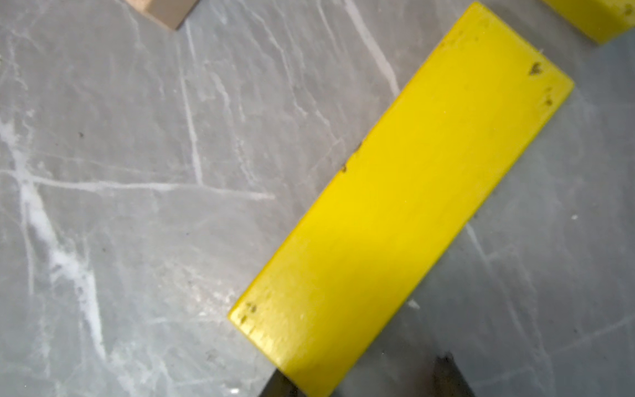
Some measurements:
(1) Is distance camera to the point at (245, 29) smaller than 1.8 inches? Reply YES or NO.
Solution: NO
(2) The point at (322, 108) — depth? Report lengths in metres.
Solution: The point at (322, 108) has a depth from the camera of 0.103 metres.
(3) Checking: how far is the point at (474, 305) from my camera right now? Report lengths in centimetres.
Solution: The point at (474, 305) appears at a camera distance of 9.7 centimetres.
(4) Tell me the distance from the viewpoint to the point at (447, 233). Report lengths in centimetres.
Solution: The distance between the lens and the point at (447, 233) is 8.3 centimetres.
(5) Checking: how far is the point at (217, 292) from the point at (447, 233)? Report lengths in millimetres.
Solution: The distance separating the point at (217, 292) and the point at (447, 233) is roughly 66 millimetres.
